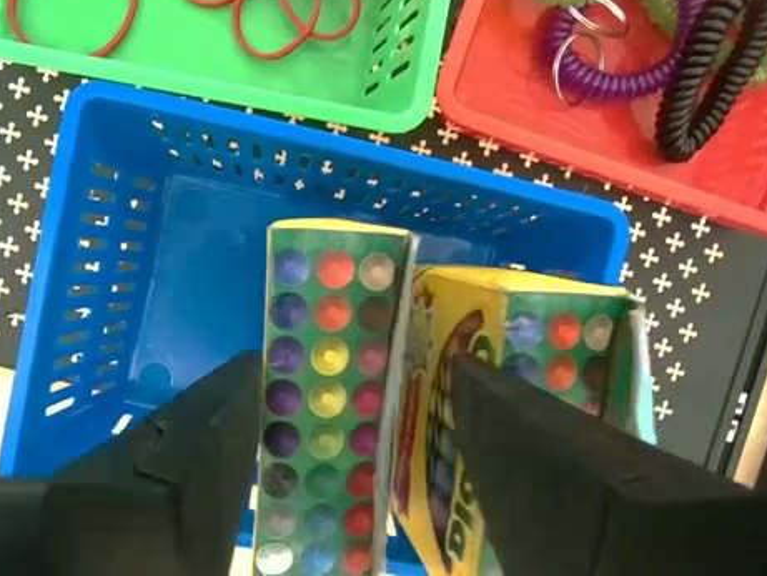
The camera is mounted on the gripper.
From the hand's current position, the slotted blue basket at (120,262) is to the left.
The forward offset of the slotted blue basket at (120,262) from the gripper's fingertips along the approach axis is 6.8 cm.
